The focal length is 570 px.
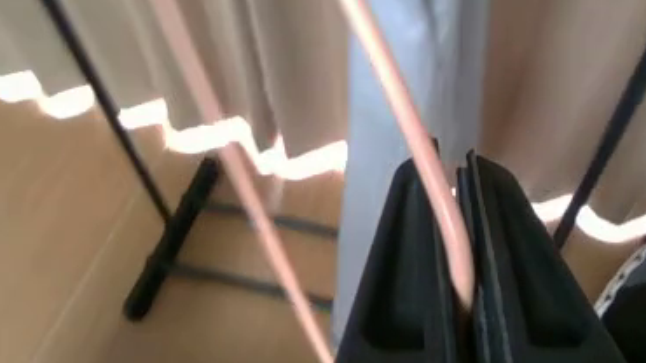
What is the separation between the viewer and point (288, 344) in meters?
1.091

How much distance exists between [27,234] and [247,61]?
0.584 meters

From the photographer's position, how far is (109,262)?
1.205 meters

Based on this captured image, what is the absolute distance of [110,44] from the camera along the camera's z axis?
1161 mm

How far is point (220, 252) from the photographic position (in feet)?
4.018

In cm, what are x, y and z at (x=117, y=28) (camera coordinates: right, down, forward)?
(-37.0, -28.1, 111.3)

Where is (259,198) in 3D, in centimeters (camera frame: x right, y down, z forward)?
(-13.1, 3.6, 125.3)

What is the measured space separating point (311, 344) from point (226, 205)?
371 mm

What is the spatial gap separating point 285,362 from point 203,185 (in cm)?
43.6

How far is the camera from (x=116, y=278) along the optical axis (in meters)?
1.188

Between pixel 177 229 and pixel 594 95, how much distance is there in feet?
2.806

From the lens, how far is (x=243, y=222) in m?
1.253

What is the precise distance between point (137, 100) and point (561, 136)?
903 mm

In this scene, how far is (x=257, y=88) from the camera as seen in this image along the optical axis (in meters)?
1.182

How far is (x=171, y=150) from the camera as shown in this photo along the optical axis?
133.9 cm

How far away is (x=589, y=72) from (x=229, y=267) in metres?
0.791

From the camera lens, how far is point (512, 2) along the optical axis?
808mm

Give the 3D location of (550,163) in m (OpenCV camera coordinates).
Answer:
(0.465, -0.038, 1.102)
